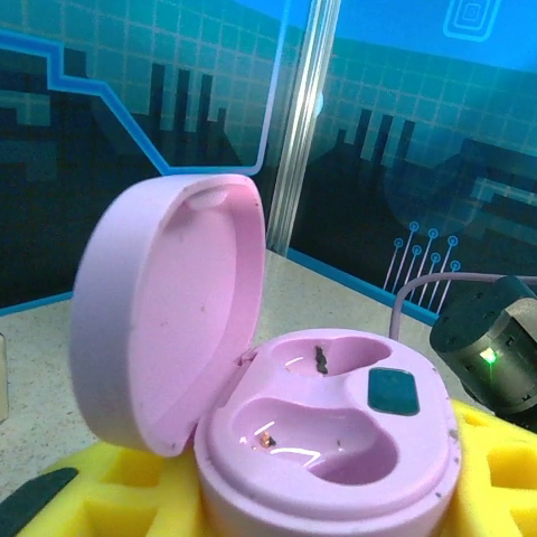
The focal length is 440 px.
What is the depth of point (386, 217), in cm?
80.1
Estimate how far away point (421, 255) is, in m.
0.781
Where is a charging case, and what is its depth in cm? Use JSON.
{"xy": [330, 442], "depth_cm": 6.7}
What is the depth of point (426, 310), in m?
0.794
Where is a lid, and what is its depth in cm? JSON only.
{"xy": [168, 302], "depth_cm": 6.8}
